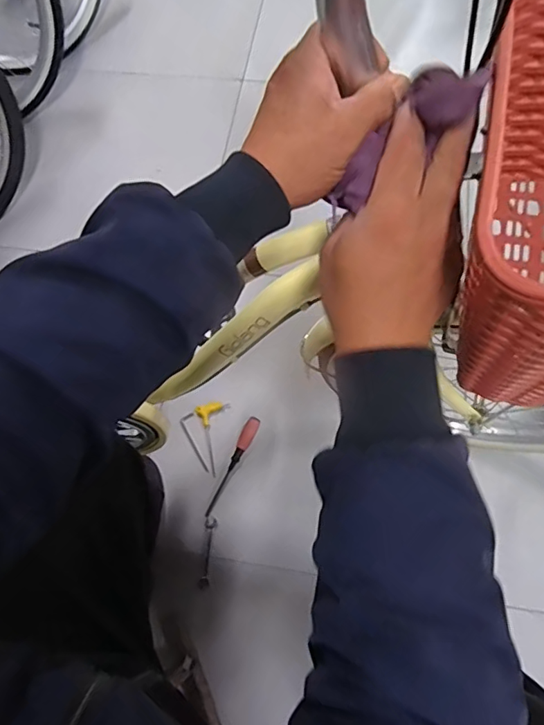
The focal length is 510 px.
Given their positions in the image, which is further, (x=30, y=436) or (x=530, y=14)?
(x=530, y=14)

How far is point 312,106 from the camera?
0.313 m

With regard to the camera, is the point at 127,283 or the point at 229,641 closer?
the point at 127,283

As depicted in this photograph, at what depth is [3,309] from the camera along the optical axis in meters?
0.288

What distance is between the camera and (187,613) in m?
0.886

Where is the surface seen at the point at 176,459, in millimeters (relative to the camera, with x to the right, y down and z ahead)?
(-184, 188, 984)

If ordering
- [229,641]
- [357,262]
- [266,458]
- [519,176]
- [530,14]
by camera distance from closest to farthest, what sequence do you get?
[357,262], [530,14], [519,176], [229,641], [266,458]

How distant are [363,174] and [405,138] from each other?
0.032m

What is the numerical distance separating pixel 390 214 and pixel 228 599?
0.776 m

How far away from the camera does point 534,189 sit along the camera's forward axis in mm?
529

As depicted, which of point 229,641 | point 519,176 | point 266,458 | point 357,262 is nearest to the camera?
point 357,262

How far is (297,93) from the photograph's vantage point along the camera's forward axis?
0.311 metres

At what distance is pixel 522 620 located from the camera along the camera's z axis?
0.891 metres

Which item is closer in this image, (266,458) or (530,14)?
(530,14)

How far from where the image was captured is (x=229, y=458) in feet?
3.215

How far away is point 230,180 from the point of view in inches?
13.31

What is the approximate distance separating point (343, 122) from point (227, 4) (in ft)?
5.353

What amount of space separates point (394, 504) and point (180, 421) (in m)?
0.764

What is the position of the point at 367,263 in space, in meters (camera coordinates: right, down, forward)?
(0.058, -0.060, 0.308)

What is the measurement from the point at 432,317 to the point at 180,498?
74.5cm

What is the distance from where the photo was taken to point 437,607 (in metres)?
0.280

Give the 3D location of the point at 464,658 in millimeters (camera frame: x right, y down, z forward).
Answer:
(104, 160, 276)

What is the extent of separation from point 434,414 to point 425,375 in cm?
2.7
